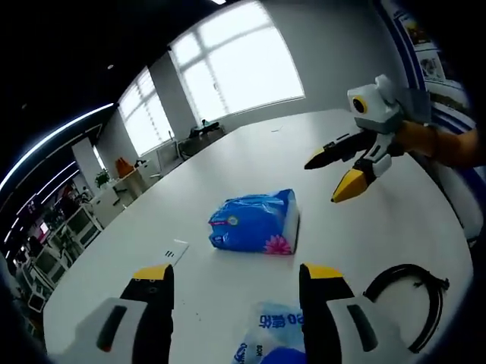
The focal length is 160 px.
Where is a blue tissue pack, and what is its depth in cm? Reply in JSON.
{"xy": [252, 223], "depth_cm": 22.1}
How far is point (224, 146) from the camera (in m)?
1.010
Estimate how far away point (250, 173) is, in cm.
51.0
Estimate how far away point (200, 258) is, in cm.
26.5
